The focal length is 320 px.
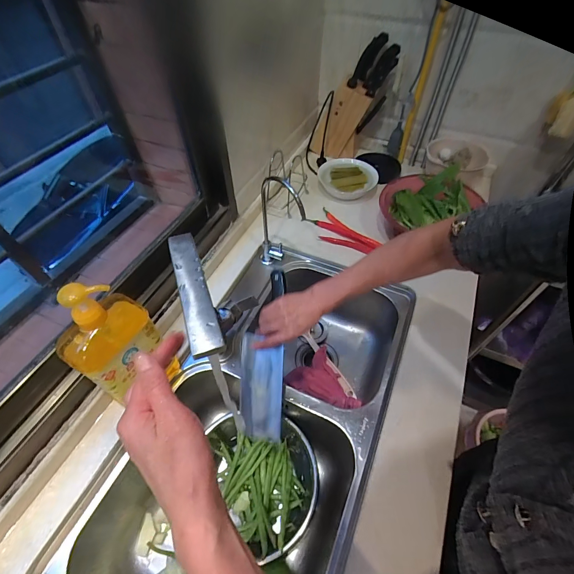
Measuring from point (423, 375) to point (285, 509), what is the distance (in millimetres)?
366

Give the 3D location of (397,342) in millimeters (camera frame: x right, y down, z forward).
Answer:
(239, 120, 693)

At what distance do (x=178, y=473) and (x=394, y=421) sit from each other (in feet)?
1.503

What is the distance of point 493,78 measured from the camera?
0.870 metres

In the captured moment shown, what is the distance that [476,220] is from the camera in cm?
38.0

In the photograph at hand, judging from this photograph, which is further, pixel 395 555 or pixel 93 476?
pixel 93 476

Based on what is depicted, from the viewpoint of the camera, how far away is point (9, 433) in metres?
0.493

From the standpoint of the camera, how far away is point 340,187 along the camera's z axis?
942 mm

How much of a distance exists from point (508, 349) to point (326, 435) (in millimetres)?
772

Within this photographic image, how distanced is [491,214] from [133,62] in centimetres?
72.8

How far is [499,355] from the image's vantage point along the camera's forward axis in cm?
109.8

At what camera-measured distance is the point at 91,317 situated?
0.426m

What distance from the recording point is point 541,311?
3.486 feet

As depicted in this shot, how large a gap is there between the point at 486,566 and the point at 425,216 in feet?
2.182

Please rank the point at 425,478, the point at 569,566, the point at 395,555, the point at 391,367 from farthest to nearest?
the point at 391,367 > the point at 425,478 > the point at 395,555 > the point at 569,566

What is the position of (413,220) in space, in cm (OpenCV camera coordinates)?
(31.5, -16.6, 80.1)

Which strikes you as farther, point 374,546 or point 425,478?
point 425,478

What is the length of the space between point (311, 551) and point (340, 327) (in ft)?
1.639

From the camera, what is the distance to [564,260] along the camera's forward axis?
11.17 inches

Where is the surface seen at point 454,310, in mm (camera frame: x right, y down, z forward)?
(370, 53, 710)

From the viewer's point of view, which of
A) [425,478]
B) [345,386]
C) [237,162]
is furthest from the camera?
[237,162]

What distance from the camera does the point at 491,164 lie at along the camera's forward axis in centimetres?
96.4

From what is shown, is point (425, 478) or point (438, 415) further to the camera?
point (438, 415)
